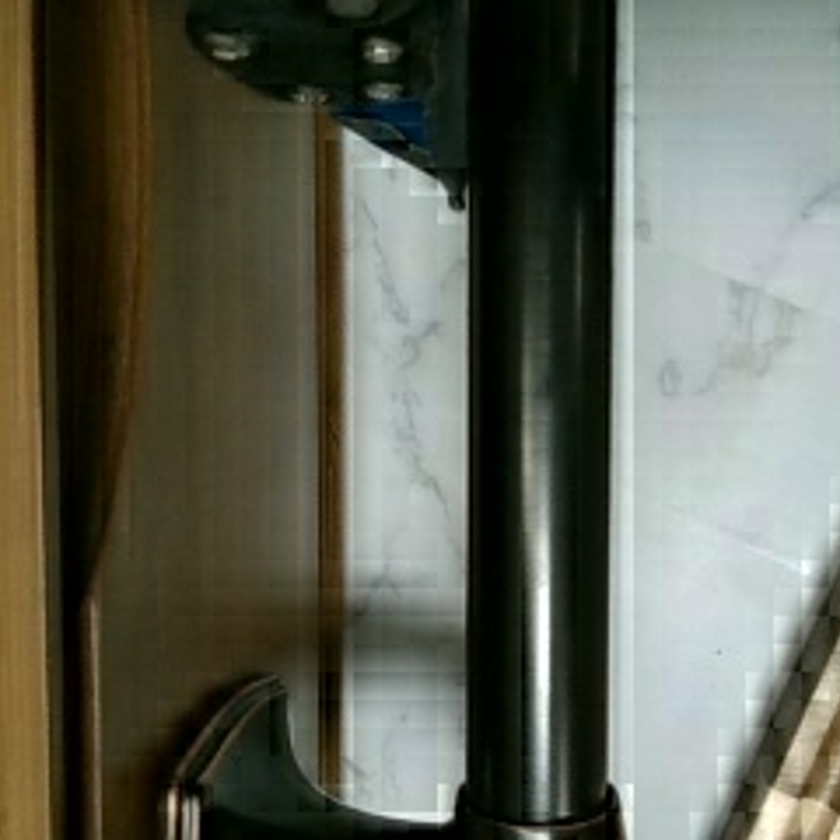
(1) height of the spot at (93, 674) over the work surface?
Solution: 11.6 cm
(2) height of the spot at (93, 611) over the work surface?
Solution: 11.5 cm
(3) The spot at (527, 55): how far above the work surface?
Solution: 8.3 cm
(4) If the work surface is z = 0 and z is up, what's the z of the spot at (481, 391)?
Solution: 7.9 cm
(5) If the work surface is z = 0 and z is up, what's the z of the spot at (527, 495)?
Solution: 8.1 cm
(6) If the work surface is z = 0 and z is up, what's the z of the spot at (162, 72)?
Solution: 9.4 cm
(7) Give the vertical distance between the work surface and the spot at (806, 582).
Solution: 0.0 cm
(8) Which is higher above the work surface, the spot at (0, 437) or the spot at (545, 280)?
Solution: The spot at (0, 437)
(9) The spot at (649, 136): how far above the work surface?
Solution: 0.0 cm
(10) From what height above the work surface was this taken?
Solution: 23.4 cm
